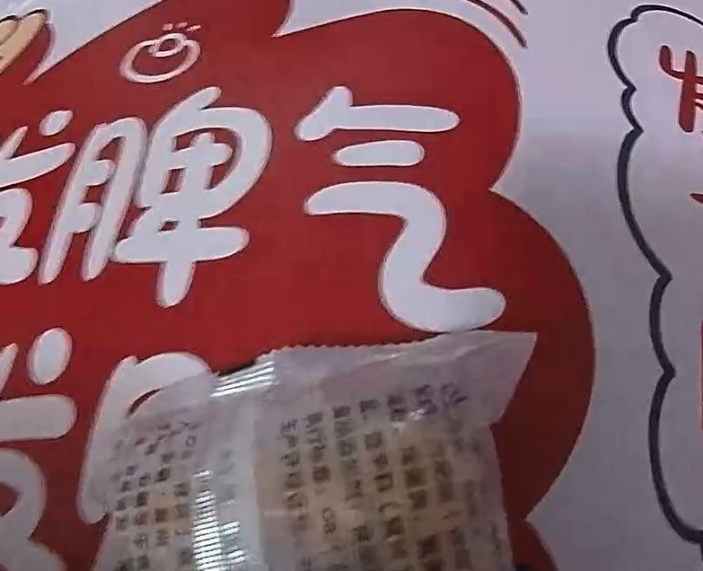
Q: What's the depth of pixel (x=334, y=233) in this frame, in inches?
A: 6.0 in.
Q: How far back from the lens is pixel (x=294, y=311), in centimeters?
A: 14.5 cm.
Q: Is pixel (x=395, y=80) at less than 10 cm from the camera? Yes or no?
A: No.
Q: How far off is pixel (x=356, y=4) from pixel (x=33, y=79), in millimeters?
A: 142 mm.
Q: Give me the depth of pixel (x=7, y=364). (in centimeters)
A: 15.0 cm.
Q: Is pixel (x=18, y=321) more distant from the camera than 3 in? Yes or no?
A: Yes.
